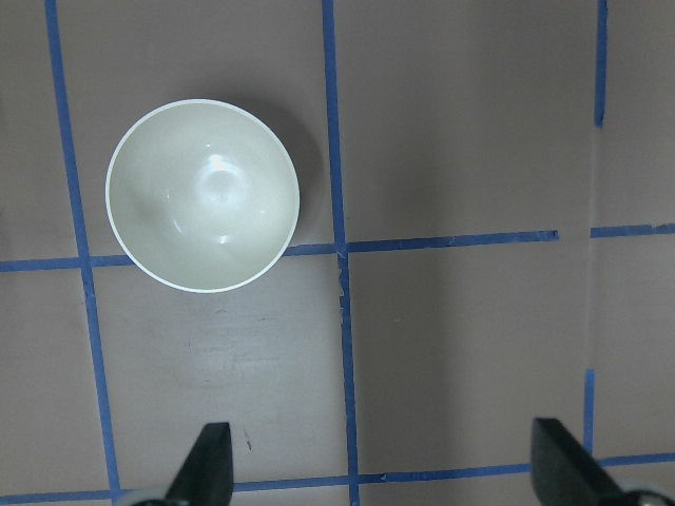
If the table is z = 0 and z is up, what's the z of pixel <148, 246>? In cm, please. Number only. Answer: 4.3
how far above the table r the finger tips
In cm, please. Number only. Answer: 30.9
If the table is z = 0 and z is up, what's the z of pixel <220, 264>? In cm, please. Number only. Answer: 2.9
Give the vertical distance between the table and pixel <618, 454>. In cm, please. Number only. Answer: 0.0
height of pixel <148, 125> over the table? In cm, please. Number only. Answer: 6.5
